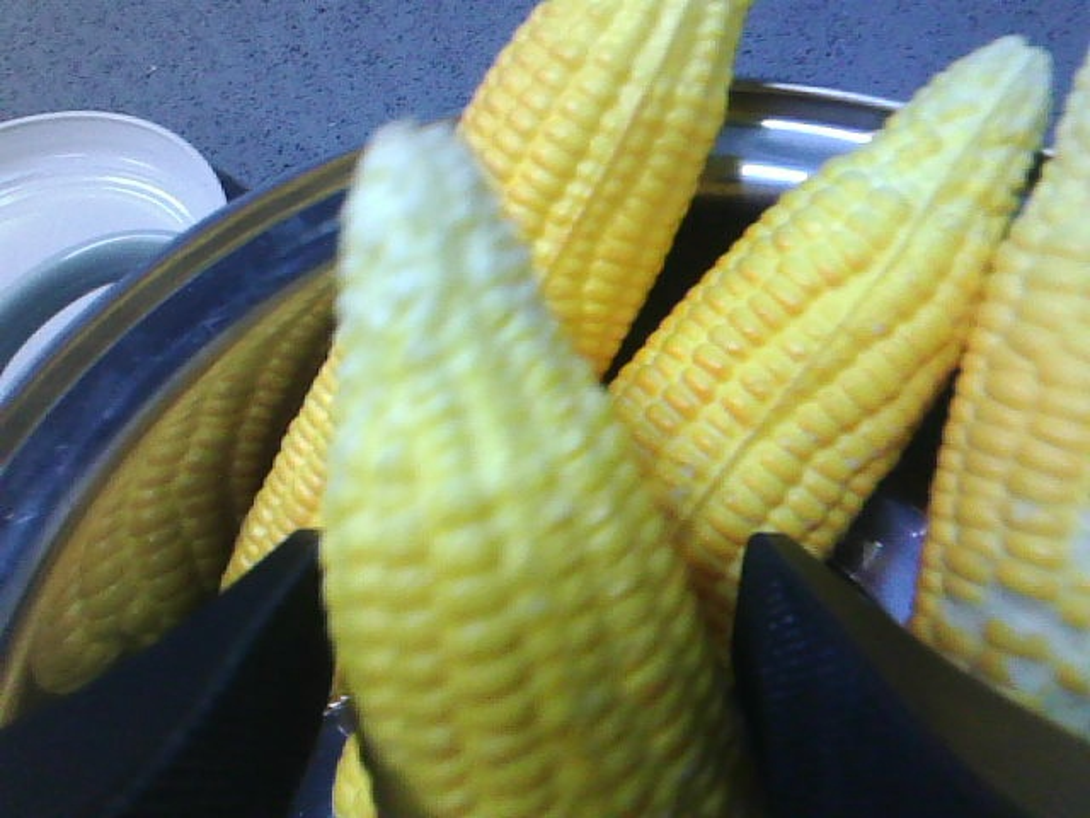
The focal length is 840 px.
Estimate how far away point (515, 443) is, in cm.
8.7
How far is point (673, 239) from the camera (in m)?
0.14
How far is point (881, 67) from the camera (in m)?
0.38
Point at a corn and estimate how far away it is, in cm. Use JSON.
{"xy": [777, 392], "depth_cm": 11.8}
